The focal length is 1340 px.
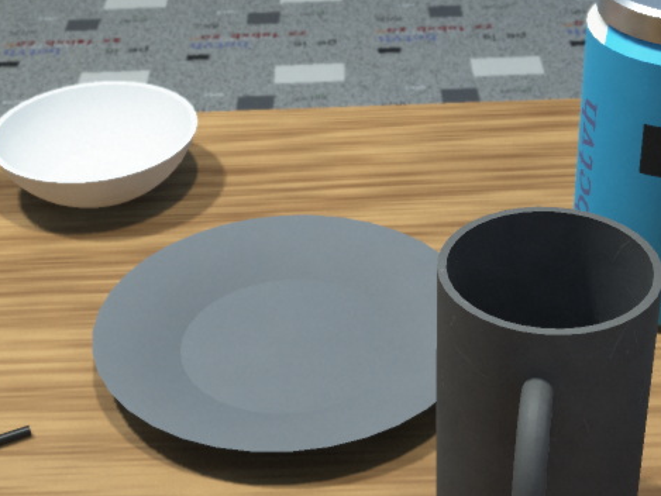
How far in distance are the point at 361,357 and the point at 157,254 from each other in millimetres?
115

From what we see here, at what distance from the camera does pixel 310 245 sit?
635mm

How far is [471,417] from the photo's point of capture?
437 millimetres

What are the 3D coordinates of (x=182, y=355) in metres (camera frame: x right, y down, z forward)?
(-0.064, 0.047, 0.581)

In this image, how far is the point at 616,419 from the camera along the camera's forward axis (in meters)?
0.429

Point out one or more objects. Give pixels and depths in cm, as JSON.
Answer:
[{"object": "plate", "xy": [275, 333], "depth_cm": 59.2}, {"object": "bowl", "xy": [93, 143], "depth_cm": 73.6}, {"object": "mug", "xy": [539, 382], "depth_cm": 41.0}]

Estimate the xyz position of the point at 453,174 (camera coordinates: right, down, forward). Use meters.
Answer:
(0.065, -0.039, 0.707)

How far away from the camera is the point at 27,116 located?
722mm

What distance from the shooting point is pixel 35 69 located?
2.776 meters

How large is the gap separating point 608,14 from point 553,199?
0.163 meters

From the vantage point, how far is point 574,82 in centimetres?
263.3

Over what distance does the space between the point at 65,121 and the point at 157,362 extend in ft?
0.707

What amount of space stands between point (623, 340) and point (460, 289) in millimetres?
69

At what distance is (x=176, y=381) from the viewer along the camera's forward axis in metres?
0.562

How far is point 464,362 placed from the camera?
428 mm
